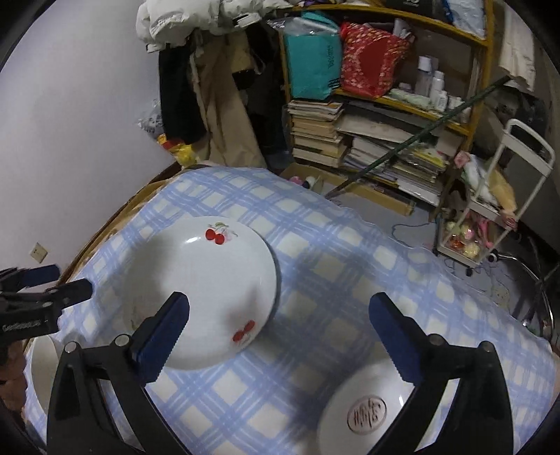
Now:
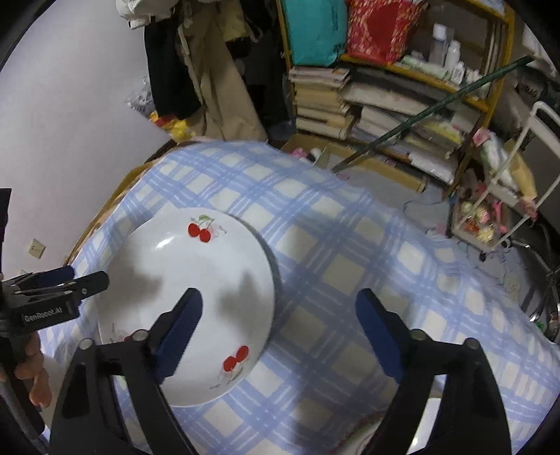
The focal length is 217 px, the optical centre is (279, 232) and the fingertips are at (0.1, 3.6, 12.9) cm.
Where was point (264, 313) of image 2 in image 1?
[267, 296]
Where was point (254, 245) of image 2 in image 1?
[260, 245]
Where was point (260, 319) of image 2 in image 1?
[264, 298]
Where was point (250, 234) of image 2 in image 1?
[257, 237]
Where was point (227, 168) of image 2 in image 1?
[236, 188]
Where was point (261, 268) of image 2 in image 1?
[265, 261]
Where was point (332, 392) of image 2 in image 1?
[323, 359]
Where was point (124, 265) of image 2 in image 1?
[146, 262]
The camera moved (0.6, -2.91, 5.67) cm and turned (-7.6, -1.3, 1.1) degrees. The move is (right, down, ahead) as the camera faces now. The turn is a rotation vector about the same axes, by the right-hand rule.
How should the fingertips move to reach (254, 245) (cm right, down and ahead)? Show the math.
Same point in image 1: (260, 245)
Lens distortion: small
With the camera's turn undone = (260, 245) rotated by (7.6, 1.3, -1.1) degrees = (265, 216)
Disparity in y = 216 − 245 = -29 px
Pixels from centre = 216 − 232 = -16 px
Depth = (focal length × move down − pixels from centre × move ahead) / disparity = (217 × (-2.91) − (-16) × 5.67) / (-29) = (-631.47 − (-90.72)) / (-29) = -540.75 / (-29) = 18.6 cm
Right of the camera = (x − centre x) × depth / focal length = (254 − 279) × 18.6 / 217 = -2.1 cm
Down from the camera = (y − centre y) × depth / focal length = (245 − 232) × 18.6 / 217 = 1.1 cm
Offset = (right, down, depth) − fingertips = (-2.1, 1.1, 18.6) − (0.1, 3.6, 12.9) = (-2.2, -2.5, 5.7) cm
Between the fingers? no
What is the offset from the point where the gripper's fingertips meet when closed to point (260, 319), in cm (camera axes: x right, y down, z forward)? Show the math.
Same point in image 1: (264, 298)
Lens distortion: small
With the camera's turn undone = (264, 298) rotated by (7.6, 1.3, -1.1) degrees = (270, 268)
Disparity in y = 268 − 319 = -51 px
Pixels from centre = 268 − 232 = 36 px
Depth = (focal length × move down − pixels from centre × move ahead) / disparity = (217 × (-2.91) − 36 × 5.67) / (-51) = (-631.47 − 204.12) / (-51) = -835.59 / (-51) = 16.4 cm
Right of the camera ≈ -1.5 cm
Down from the camera ≈ 7.0 cm
Offset = (right, down, depth) − fingertips = (-1.5, 7.0, 16.4) − (0.1, 3.6, 12.9) = (-1.6, 3.4, 3.5) cm
Between the fingers? no
